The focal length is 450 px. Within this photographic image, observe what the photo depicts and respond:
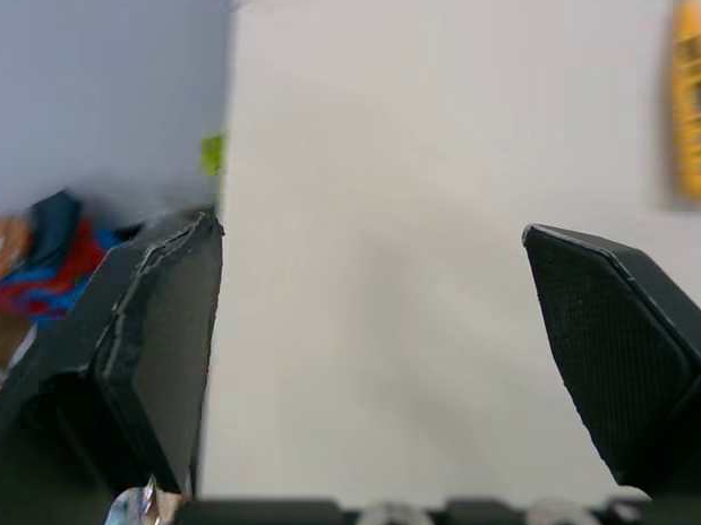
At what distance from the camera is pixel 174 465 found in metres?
0.07

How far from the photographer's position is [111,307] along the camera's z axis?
6.0cm

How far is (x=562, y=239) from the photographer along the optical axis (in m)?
0.09

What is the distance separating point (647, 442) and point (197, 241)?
0.258ft

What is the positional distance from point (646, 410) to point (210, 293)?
0.247 ft

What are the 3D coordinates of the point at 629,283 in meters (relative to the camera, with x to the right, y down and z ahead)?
(0.042, 0.003, 0.067)

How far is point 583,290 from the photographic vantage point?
0.256 feet

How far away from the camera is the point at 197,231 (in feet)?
0.28

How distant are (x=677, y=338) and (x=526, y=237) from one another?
0.05 m

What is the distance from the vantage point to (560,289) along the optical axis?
87 millimetres

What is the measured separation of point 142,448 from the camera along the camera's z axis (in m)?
0.06

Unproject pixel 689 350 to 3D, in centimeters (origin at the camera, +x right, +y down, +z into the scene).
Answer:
(4.4, 1.1, 5.7)

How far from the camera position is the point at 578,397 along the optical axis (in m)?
0.08

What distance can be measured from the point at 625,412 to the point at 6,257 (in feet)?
3.51

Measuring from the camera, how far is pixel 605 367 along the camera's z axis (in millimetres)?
72

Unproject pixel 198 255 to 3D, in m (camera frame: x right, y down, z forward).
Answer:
(-0.028, -0.001, 0.080)
